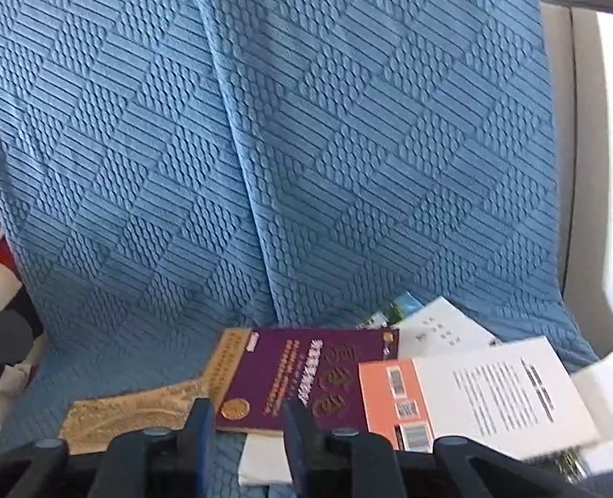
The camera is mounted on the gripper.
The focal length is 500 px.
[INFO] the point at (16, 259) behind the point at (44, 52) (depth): 10.0 cm
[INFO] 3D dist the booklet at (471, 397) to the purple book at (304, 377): 17.0 cm
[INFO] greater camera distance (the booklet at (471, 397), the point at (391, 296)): The point at (391, 296)
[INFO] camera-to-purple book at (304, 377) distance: 49.5 cm
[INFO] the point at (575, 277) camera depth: 65.7 cm
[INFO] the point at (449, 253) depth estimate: 54.5 cm
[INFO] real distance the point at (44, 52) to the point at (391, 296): 49.2 cm
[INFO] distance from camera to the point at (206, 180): 52.5 cm
